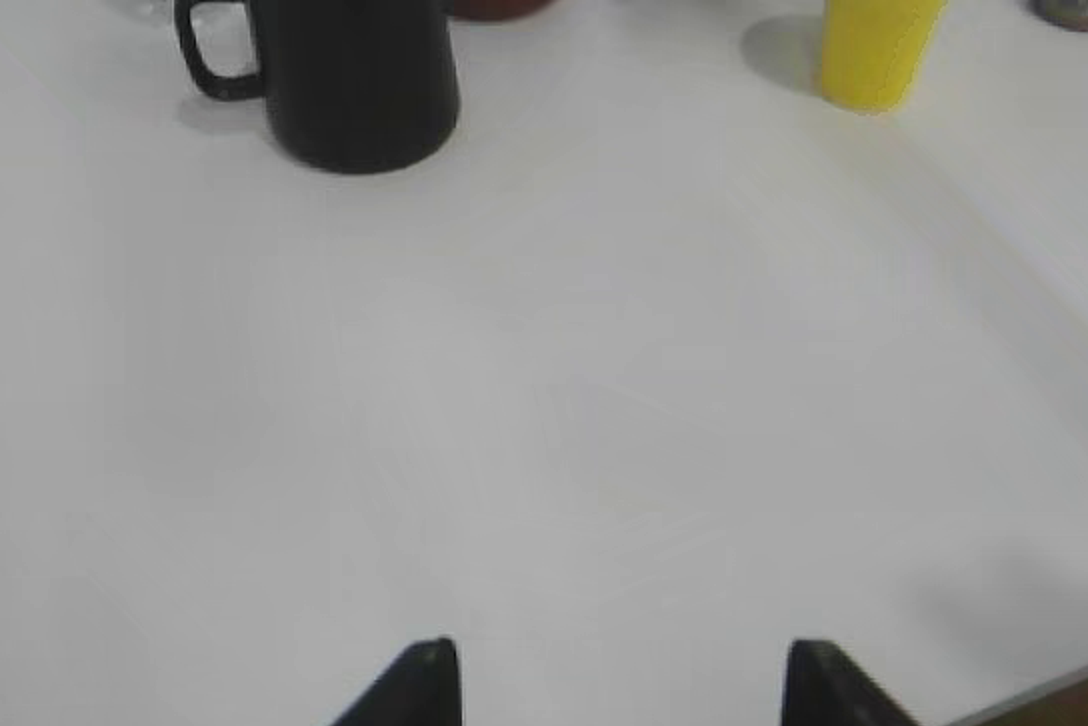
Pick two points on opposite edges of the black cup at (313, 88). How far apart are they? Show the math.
True size ≈ 11.5 cm
Edges: (199, 88), (457, 88)
Size in pixels = 457 - 199 = 258 px
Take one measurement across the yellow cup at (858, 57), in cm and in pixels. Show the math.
True size ≈ 4.8 cm
Edges: (821, 57), (925, 57)
Size in pixels = 925 - 821 = 104 px
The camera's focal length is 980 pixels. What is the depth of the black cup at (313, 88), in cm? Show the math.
Depth = focal length × true size / size in pixels = 980 × 11.5 / 258 = 43.7 cm
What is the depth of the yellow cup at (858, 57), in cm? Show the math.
Depth = focal length × true size / size in pixels = 980 × 4.8 / 104 = 45.2 cm
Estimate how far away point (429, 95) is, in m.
0.446
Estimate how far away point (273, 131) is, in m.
0.463
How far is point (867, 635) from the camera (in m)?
0.313
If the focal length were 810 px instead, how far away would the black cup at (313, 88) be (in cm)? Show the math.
Depth = focal length × true size / size in pixels = 810 × 11.5 / 258 = 36.1 cm
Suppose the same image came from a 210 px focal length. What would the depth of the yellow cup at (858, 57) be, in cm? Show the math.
Depth = focal length × true size / size in pixels = 210 × 4.8 / 104 = 9.7 cm
